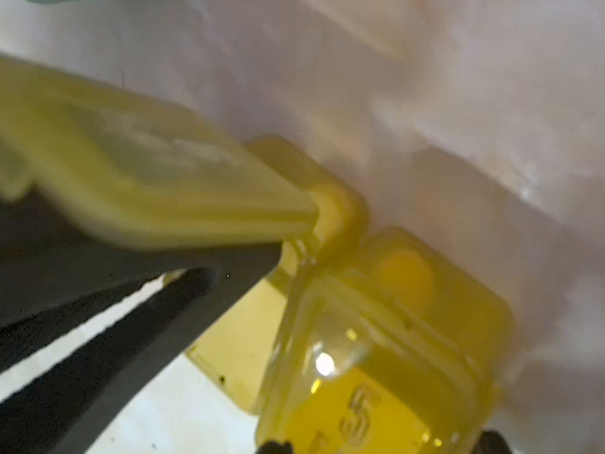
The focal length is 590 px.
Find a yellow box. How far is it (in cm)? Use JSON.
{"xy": [398, 334], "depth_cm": 9.1}
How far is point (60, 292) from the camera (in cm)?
7.7
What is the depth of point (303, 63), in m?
0.108
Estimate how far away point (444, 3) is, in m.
0.091
